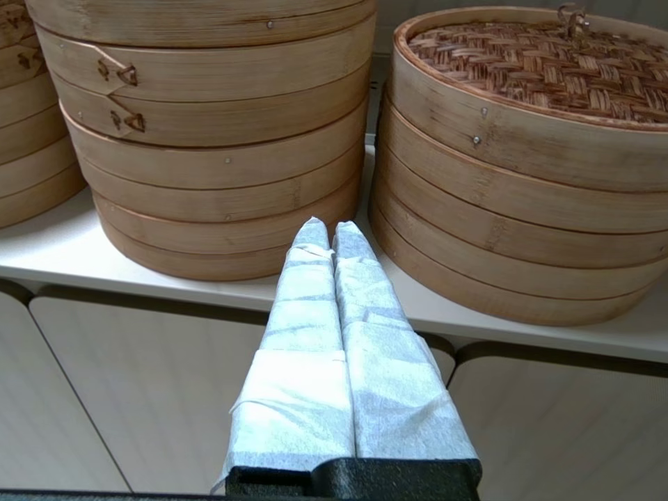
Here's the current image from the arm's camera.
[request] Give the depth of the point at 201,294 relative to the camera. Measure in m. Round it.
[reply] 0.39
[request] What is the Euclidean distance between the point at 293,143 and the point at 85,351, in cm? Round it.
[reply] 34
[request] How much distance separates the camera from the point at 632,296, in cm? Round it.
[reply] 39
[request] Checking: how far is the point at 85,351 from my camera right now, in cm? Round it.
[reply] 47
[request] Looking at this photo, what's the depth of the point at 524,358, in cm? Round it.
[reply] 40
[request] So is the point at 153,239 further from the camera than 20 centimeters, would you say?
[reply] Yep.
